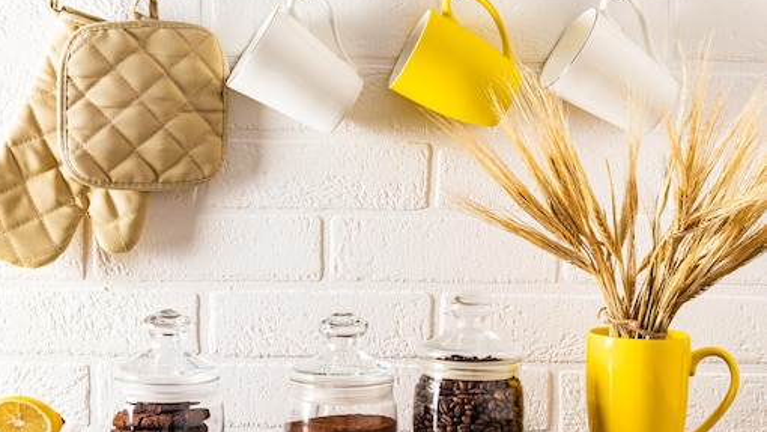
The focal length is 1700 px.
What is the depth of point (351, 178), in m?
1.599
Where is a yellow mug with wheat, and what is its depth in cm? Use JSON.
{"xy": [644, 405], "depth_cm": 145.3}
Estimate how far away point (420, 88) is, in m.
1.518
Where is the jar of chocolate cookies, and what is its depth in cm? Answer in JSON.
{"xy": [167, 414], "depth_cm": 144.5}
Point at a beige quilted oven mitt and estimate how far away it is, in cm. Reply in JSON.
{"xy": [45, 185], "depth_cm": 155.8}
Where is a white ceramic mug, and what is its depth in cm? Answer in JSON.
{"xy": [298, 69], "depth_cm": 149.6}
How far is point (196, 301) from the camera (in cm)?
160.5
